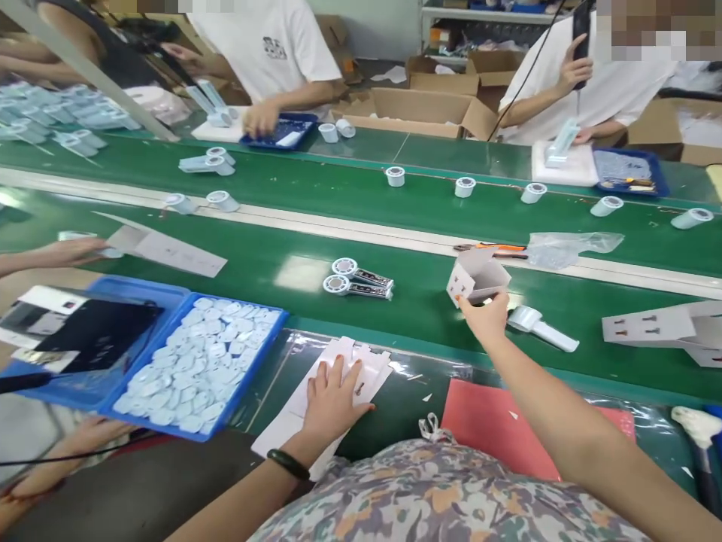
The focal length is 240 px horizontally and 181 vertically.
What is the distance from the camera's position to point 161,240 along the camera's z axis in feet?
2.05

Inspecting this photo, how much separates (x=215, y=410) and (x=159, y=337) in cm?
26.3

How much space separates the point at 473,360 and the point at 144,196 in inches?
44.36

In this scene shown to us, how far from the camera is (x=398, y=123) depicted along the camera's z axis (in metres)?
0.92

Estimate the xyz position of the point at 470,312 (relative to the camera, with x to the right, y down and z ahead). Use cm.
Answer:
(21.4, 10.8, 43.2)

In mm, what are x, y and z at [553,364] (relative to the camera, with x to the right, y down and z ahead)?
(430, 281, 455)

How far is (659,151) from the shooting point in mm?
783

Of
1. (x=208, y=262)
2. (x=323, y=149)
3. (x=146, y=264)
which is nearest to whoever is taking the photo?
(x=208, y=262)

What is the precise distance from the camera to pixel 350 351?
55.0cm

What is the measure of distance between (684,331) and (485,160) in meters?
1.05

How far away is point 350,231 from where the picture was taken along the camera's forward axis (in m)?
0.71

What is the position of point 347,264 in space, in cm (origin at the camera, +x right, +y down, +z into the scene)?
(-2.9, -2.1, 61.5)

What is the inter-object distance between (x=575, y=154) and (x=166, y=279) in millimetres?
1434

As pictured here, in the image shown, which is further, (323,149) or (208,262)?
(323,149)

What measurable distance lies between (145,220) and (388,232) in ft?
2.21

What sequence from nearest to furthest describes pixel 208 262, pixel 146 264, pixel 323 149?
pixel 208 262 < pixel 146 264 < pixel 323 149

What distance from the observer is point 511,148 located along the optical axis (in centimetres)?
85.3

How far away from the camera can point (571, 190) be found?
634 mm

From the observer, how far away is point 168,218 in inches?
33.09

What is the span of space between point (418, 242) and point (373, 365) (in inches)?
16.00

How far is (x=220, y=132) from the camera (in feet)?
3.44

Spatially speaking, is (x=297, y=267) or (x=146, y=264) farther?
(x=146, y=264)
